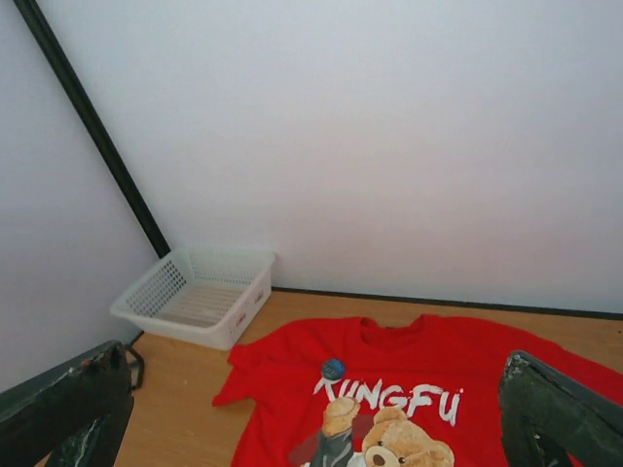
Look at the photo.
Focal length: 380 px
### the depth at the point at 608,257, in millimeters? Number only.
615

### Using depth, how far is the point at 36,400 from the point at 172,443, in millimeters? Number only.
710

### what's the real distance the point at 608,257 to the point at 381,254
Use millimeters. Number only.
384

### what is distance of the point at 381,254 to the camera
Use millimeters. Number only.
792

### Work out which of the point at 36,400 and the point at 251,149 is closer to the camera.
point at 36,400

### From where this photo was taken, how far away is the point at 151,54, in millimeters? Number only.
721

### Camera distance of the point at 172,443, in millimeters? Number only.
658

